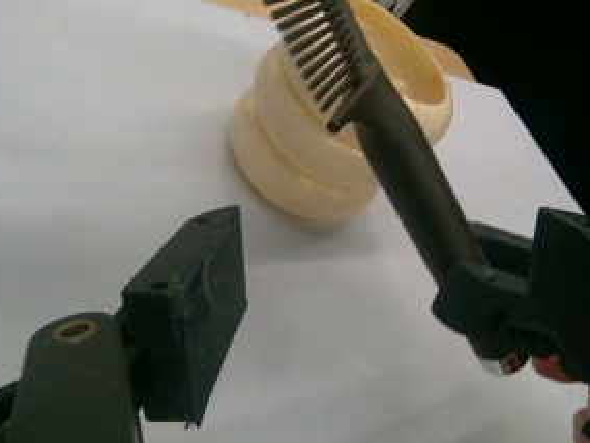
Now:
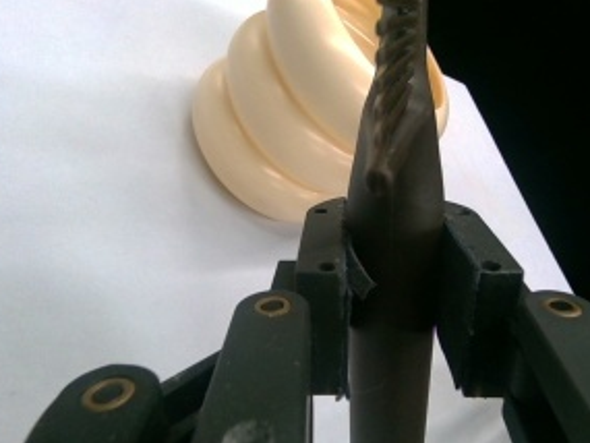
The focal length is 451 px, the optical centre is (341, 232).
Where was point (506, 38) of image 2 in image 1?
[545, 42]
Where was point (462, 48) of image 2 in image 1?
[502, 57]
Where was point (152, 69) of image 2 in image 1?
[196, 101]
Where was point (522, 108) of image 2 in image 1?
[570, 110]
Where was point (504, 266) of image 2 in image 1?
moved
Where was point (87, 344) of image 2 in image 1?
hidden
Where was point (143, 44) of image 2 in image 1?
[188, 81]
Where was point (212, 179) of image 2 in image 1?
[250, 189]
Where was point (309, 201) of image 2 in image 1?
[334, 201]
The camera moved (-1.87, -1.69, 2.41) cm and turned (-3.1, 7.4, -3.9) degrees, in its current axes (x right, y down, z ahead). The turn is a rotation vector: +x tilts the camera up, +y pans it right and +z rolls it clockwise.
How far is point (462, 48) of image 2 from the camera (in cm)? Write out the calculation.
In image 1: (502, 57)
Lens distortion: small
Without the rotation = (502, 57) rotated by (3.1, -7.4, 3.9) degrees = (454, 45)
Parallax in x = 454 - 462 = -8 px, too small to triangulate
Depth by eye ≈ 135.4 cm
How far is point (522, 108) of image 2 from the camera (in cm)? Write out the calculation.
In image 1: (570, 110)
Lens distortion: small
Without the rotation = (570, 110) rotated by (3.1, -7.4, 3.9) degrees = (512, 104)
Parallax in x = 512 - 522 = -10 px
Pixels from centre = 512 - 341 = 171 px
Depth = (focal length · move right - pixels from centre · move ahead) / parallax = (451 · (-1.87) - 171 · 2.41) / (-10) = (-843.37 - 412.11) / (-10) = -1255.48 / (-10) = 125.5 cm
